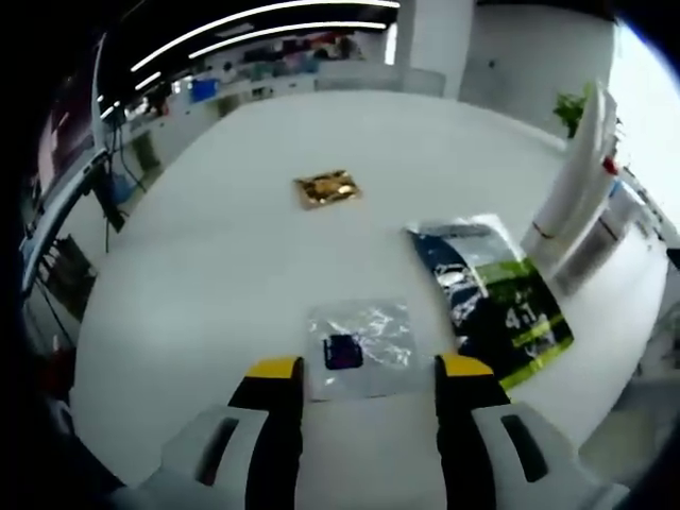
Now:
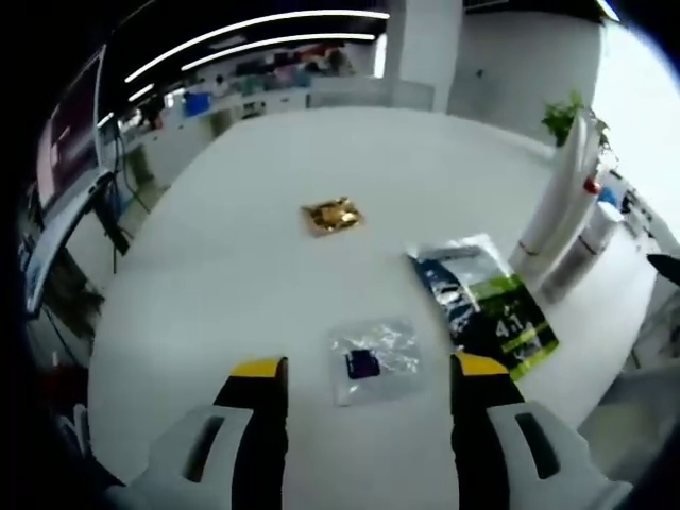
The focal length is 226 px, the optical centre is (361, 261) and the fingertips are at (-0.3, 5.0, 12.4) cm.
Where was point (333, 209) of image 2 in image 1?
[328, 181]
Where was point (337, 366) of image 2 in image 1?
[313, 352]
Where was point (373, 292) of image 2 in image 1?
[365, 269]
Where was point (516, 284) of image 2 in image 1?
[529, 269]
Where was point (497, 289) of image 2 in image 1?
[508, 273]
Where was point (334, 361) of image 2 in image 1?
[310, 347]
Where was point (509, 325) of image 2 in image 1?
[521, 315]
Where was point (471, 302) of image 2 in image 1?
[478, 285]
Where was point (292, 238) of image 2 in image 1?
[284, 211]
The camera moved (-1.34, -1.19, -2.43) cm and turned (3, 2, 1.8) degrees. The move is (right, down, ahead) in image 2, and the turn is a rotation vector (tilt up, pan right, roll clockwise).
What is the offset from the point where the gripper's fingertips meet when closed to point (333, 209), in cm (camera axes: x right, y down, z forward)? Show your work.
In image 1: (328, 181)
Lens distortion: small
Without the rotation = (328, 181) rotated by (-3, -2, -1.8) degrees = (318, 195)
Parallax in x = 318 - 333 = -15 px
Pixels from centre = 318 - 361 = -43 px
Depth = (focal length × move right - pixels from centre × move ahead) / parallax = (226 × (-1.34) - (-43) × (-2.43)) / (-15) = (-302.84 - 104.49) / (-15) = -407.33 / (-15) = 27.2 cm
Right of the camera ≈ -3.4 cm
Down from the camera ≈ -6.5 cm
Offset = (right, down, depth) - fingertips = (-3.4, -6.5, 27.2) - (-0.3, 5.0, 12.4) = (-3.1, -11.5, 14.8) cm
Between the fingers? no
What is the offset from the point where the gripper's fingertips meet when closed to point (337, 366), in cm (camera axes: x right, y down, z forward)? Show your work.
In image 1: (313, 352)
Lens distortion: small
Without the rotation = (313, 352) rotated by (-3, -2, -1.8) degrees = (307, 369)
Parallax in x = 307 - 337 = -30 px
Pixels from centre = 307 - 361 = -54 px
Depth = (focal length × move right - pixels from centre × move ahead) / parallax = (226 × (-1.34) - (-54) × (-2.43)) / (-30) = (-302.84 - 131.22) / (-30) = -434.06 / (-30) = 14.5 cm
Right of the camera ≈ -1.7 cm
Down from the camera ≈ 7.3 cm
Offset = (right, down, depth) - fingertips = (-1.7, 7.3, 14.5) - (-0.3, 5.0, 12.4) = (-1.4, 2.3, 2.1) cm
Between the fingers? no
